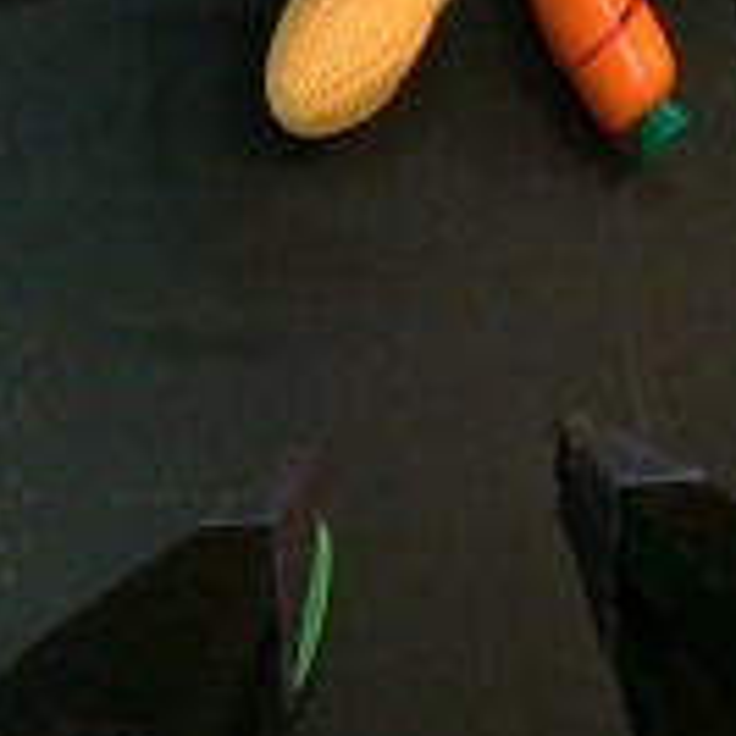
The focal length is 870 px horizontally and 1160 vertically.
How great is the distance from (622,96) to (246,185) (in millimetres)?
145

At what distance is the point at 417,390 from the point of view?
273 mm

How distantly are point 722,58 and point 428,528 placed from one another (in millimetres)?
247

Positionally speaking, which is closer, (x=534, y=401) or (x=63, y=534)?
(x=63, y=534)

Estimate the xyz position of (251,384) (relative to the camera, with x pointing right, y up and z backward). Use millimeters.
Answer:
(-33, -3, -253)

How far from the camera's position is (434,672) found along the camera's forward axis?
0.246 meters

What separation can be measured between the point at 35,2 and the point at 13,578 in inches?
5.22

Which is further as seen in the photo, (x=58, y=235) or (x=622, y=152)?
(x=622, y=152)

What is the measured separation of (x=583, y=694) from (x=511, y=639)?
0.026m

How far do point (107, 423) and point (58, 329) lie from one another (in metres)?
0.024

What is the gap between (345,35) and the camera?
26.5 centimetres

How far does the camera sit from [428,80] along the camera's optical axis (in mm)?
317

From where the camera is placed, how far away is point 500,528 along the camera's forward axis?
26.9 cm

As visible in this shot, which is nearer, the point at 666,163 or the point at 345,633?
the point at 345,633

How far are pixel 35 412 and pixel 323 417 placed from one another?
0.078 metres

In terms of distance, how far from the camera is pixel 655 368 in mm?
313

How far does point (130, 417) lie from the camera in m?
0.237

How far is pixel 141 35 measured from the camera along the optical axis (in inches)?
10.88

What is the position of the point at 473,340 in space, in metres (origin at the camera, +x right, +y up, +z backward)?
(0.035, 0.007, -0.287)

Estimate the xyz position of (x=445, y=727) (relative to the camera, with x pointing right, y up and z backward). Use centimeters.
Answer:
(2.2, -7.5, -24.2)

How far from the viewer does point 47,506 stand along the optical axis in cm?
22.2
